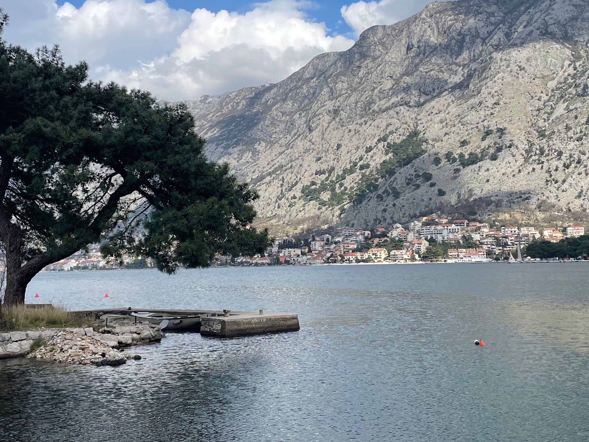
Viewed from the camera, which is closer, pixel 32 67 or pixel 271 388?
pixel 271 388

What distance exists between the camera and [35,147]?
34.3 m

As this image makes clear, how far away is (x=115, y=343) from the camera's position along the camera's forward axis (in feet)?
110

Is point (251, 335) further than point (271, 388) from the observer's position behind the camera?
Yes

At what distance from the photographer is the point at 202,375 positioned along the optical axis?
2636 cm

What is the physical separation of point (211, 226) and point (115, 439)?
832 inches

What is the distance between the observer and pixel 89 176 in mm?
36348

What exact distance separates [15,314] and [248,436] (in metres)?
21.9

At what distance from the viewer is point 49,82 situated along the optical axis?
3791 centimetres

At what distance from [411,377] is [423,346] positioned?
9.45 meters

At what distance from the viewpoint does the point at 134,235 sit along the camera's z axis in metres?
40.0

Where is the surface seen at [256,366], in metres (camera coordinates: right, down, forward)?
(-1.63, 6.13, 28.88)

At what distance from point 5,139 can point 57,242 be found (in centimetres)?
599

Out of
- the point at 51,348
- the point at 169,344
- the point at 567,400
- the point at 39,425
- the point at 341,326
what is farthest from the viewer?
the point at 341,326

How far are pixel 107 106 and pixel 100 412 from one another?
82.2ft

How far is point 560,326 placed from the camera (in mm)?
43483

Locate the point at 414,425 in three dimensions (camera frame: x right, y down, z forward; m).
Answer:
(3.23, 5.51, 18.53)

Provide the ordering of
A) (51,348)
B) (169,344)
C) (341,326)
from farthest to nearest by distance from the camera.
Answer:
(341,326) → (169,344) → (51,348)

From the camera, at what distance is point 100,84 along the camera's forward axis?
134ft

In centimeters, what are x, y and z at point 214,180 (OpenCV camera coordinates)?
(-471, -240, 3953)

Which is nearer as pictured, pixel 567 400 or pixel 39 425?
pixel 39 425

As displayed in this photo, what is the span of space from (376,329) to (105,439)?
96.4ft

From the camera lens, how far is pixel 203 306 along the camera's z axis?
68.6 meters
